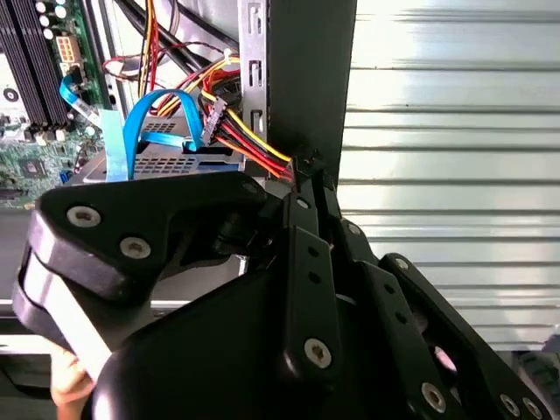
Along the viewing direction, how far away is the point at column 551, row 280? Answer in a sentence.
In camera coordinates, the point at column 551, row 280 has a depth of 45.6 cm.
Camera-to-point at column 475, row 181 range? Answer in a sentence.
The camera depth at the point at column 475, row 181 is 37.8 cm.
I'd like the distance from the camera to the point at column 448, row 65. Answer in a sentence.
Looking through the camera, the point at column 448, row 65 is about 31.3 cm away.
